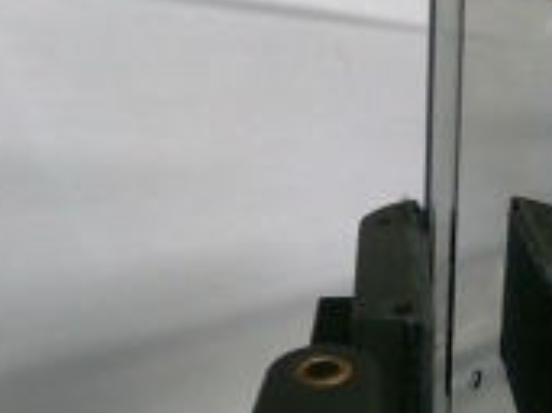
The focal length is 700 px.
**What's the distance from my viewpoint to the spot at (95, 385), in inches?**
I'd say 5.4 inches.

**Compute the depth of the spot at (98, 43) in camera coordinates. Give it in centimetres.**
The camera is 19.2 centimetres from the spot at (98, 43).

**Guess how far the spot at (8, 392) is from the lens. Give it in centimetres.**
Roughly 13.0 centimetres from the viewpoint.

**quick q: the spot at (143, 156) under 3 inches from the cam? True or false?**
false

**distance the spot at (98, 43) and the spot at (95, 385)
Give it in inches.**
About 3.7 inches apart.

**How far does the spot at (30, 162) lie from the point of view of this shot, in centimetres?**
About 16.0 centimetres from the camera.

